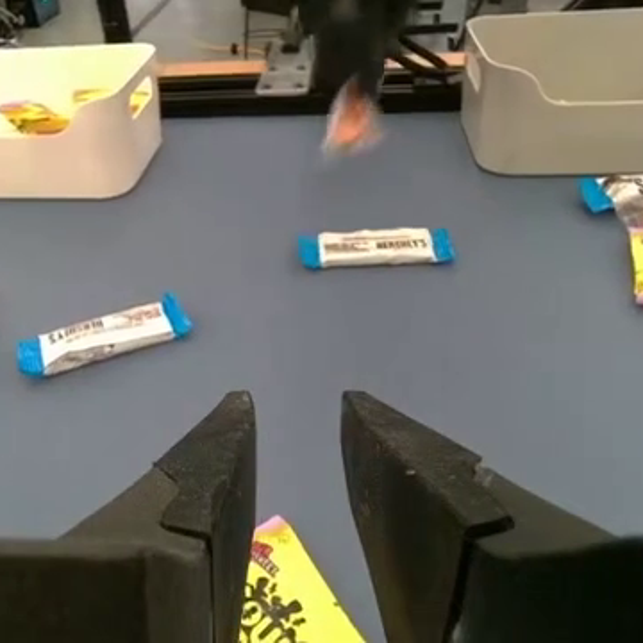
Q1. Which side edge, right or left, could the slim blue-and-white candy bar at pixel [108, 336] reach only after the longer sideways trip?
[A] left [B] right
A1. B

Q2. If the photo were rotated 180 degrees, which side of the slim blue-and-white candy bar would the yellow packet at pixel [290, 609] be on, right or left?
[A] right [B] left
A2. B

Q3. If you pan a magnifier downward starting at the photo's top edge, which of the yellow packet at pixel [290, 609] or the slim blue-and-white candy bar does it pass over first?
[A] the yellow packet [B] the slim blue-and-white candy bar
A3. B

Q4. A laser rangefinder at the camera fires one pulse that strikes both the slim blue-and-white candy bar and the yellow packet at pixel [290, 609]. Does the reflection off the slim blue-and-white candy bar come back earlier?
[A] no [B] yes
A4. A

